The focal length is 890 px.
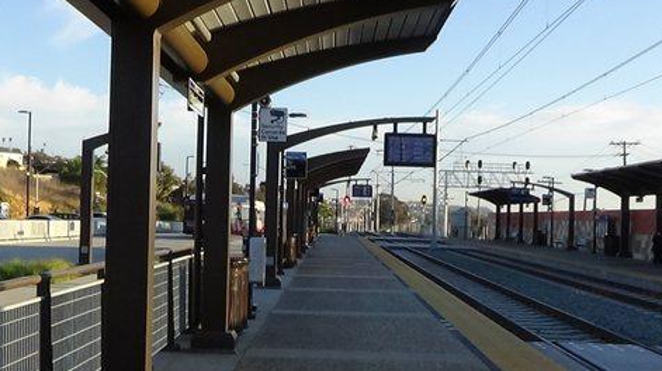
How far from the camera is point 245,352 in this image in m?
10.7

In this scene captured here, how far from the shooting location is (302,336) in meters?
12.2

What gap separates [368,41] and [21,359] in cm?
655

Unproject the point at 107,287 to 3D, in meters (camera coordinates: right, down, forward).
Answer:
(-1.51, 0.69, 5.99)

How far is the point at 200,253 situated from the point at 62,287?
14.4ft

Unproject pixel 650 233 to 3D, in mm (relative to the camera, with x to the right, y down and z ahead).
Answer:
(16777, 2557, 47437)

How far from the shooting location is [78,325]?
21.8ft

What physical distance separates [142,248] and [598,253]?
48965mm

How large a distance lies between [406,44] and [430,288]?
11.2 metres

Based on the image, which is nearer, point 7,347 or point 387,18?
point 7,347

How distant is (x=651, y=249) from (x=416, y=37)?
125 ft

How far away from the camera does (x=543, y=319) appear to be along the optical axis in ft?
54.8

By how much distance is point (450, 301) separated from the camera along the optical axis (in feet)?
58.9

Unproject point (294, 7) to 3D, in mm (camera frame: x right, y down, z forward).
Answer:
(-357, -1733, 8743)

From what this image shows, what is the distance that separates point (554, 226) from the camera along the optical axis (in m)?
68.0

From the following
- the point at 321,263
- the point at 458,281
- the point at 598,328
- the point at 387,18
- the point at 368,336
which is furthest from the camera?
the point at 321,263

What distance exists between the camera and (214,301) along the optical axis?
1044cm

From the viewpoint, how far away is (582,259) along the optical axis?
43914 millimetres

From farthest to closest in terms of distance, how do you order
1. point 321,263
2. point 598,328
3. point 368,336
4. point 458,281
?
point 321,263 > point 458,281 > point 598,328 > point 368,336

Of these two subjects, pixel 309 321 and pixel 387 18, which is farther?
pixel 309 321

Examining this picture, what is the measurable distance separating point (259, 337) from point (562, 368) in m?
4.04

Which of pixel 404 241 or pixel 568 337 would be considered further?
pixel 404 241

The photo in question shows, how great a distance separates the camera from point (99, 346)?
286 inches
